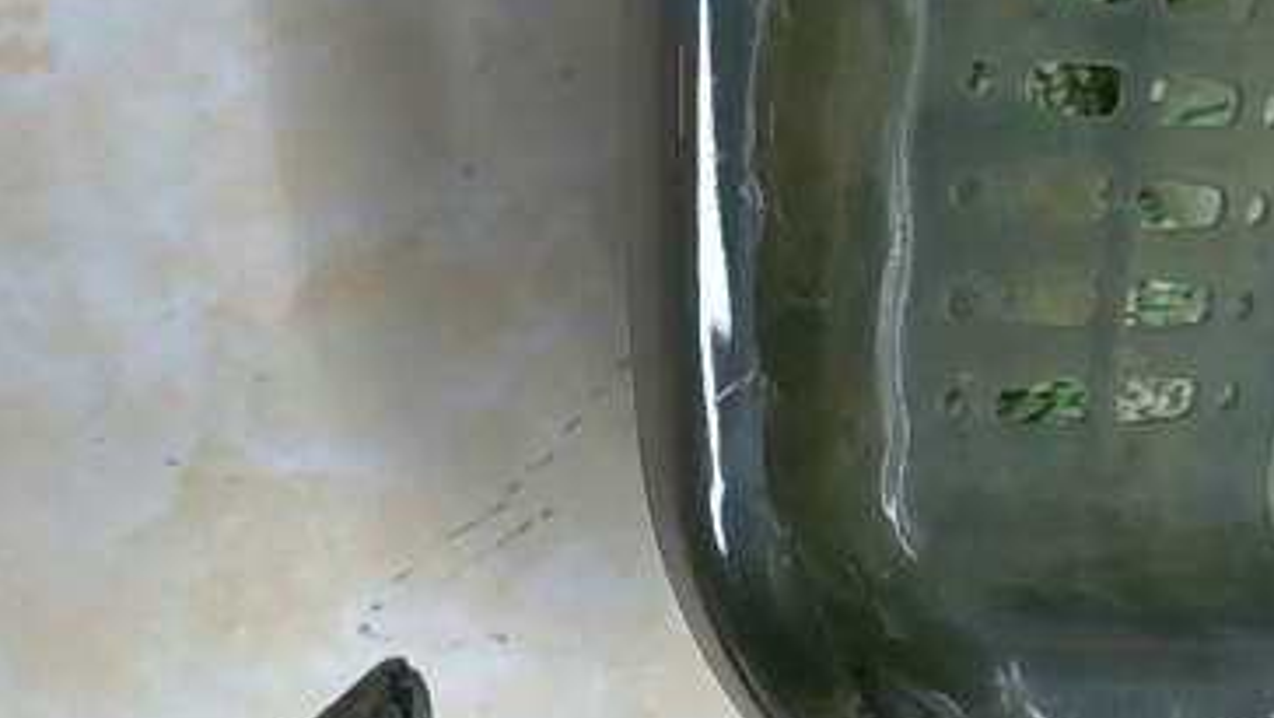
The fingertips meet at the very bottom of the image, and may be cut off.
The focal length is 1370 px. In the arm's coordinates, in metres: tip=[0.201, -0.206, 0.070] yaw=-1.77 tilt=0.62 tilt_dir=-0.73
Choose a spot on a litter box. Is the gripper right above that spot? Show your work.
Litter box: pixel (883, 250)
Spot straight below the gripper: (496, 519)
Offset right in the image ~ 0.020 m
Offset up in the image ~ 0.050 m
Image right, in the arm's axes = (cos(yaw), sin(yaw)) = (cos(-1.77), sin(-1.77)) = (-0.198, -0.980)
Image up, in the arm's axes = (-sin(yaw), cos(yaw)) = (0.980, -0.198)
Move = offset right * image right + offset up * image up = 0.020 * (-0.198, -0.980) + 0.050 * (0.980, -0.198) = (0.045, -0.029) m
New position = tip + move = (0.201, -0.206) + (0.045, -0.029) = (0.246, -0.235) m
Length of the move = sqrt(0.045**2 + (-0.029)**2) = 0.054 m
Lined up (within 0.02 m)? 0.054 >= 0.02, so no
